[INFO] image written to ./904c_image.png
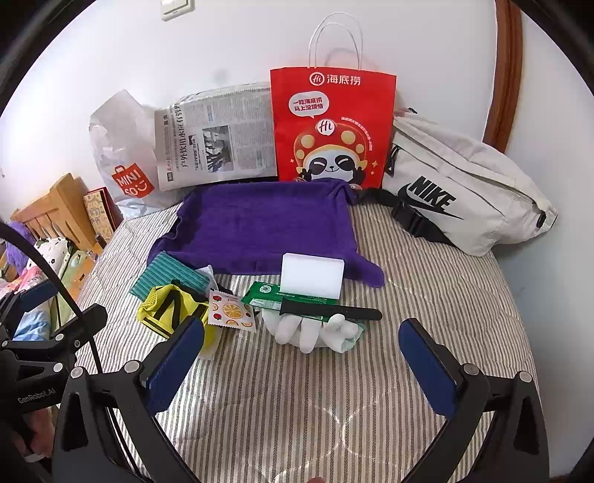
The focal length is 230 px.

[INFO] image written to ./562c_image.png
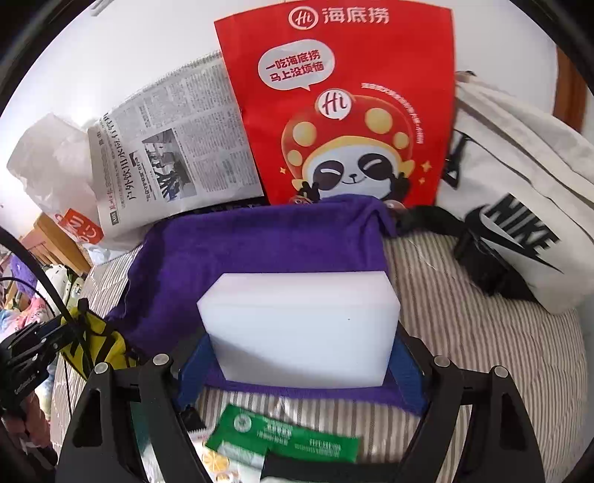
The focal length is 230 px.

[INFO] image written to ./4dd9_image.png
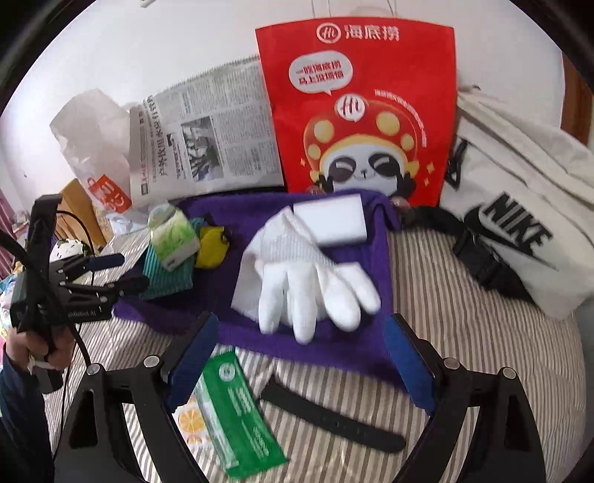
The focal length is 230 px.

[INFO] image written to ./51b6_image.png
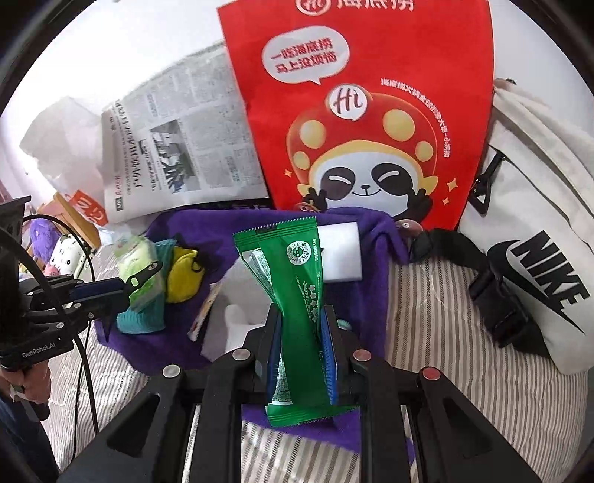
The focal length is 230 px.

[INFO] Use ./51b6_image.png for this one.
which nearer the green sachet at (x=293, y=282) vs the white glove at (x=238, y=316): the green sachet
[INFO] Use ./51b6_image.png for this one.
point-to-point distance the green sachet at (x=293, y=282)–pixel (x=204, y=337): 5.6 inches
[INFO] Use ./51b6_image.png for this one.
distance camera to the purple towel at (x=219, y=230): 11.5 inches
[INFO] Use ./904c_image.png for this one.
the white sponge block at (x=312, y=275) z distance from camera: 11.7 inches
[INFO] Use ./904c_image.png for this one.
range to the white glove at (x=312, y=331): 10.1 inches
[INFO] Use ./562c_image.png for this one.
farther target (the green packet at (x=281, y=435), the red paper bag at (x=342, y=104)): the red paper bag
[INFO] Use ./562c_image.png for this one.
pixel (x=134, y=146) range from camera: 9.2 inches
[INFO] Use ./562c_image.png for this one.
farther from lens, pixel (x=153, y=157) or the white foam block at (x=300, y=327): pixel (x=153, y=157)
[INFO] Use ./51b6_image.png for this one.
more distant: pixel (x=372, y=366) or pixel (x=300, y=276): pixel (x=300, y=276)
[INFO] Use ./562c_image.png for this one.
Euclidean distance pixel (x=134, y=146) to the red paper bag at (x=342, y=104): 11.0 inches
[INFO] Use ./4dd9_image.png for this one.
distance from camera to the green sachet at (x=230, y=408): 6.4 inches
